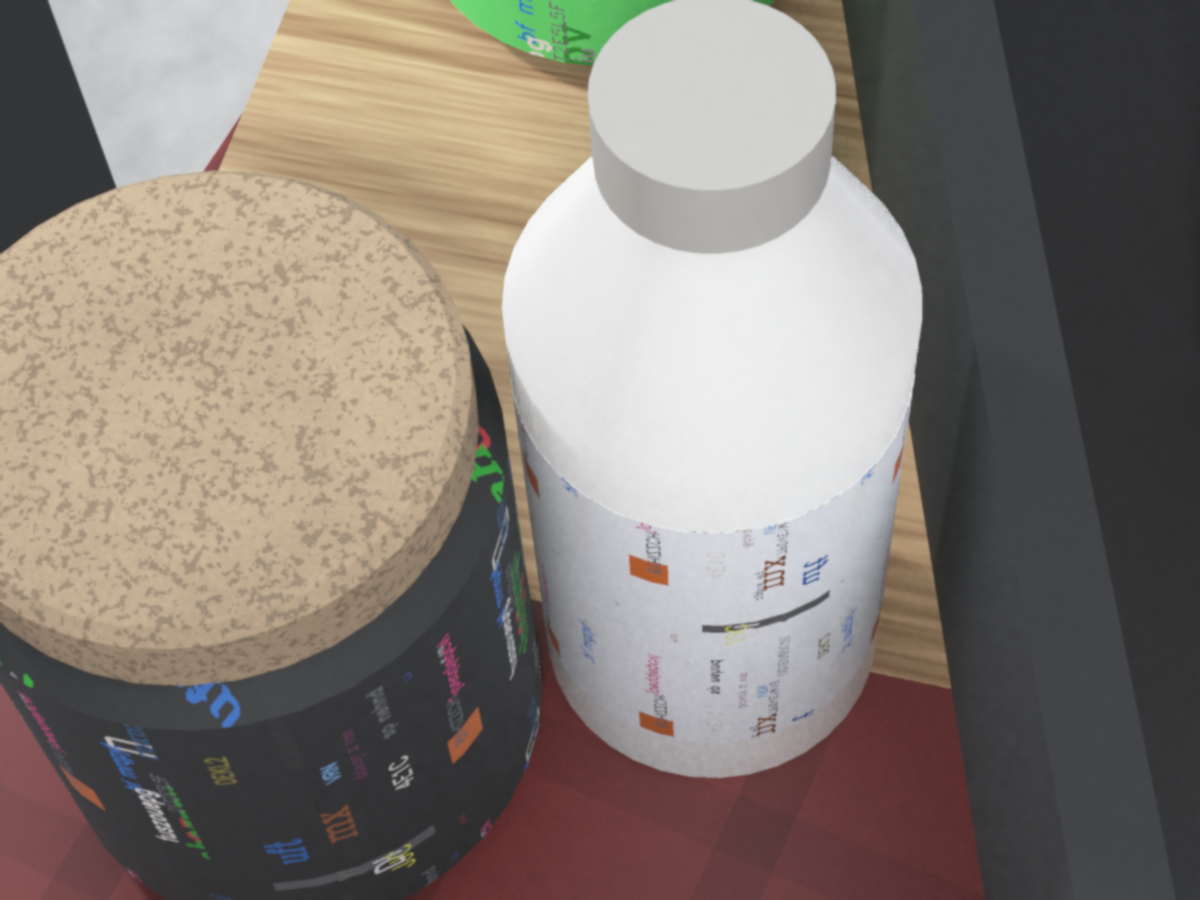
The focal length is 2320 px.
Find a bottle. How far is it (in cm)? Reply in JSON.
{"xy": [712, 396], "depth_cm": 29.8}
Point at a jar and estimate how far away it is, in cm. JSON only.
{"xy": [259, 542], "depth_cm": 29.8}
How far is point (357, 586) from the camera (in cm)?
29.6
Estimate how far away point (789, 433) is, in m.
0.302
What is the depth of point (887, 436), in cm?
31.9
